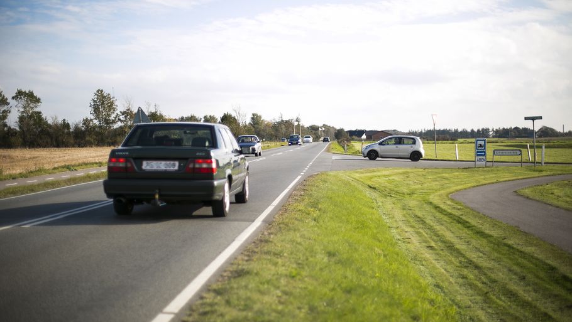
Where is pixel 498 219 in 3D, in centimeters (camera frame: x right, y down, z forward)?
(610, 168, 1338)

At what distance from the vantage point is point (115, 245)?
20.9 ft

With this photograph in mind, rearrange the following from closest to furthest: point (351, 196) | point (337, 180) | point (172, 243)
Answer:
1. point (172, 243)
2. point (351, 196)
3. point (337, 180)

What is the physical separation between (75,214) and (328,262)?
5.47m

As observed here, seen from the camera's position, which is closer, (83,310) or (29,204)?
(83,310)

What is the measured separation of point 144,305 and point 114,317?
0.31 m

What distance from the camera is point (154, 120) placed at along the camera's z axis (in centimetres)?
4216

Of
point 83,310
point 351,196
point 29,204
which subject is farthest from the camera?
point 351,196

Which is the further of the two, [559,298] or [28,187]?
[28,187]

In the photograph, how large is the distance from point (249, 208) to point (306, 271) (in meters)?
4.69

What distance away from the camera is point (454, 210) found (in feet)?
48.8

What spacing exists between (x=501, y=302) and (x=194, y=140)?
613 cm

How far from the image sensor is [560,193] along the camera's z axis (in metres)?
18.1

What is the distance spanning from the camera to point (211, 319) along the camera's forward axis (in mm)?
3762

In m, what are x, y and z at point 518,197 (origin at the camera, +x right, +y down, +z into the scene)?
(8.57, 1.34, 17.17)

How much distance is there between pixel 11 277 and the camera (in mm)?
4902

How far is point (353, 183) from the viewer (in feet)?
59.6

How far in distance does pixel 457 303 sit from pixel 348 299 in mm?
3801

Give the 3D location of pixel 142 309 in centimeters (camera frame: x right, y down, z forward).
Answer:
(-124, 129, 402)

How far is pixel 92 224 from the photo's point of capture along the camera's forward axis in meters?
7.93

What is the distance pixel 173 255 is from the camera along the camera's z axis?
230 inches

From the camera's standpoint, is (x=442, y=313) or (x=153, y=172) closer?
(x=442, y=313)

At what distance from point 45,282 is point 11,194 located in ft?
34.0
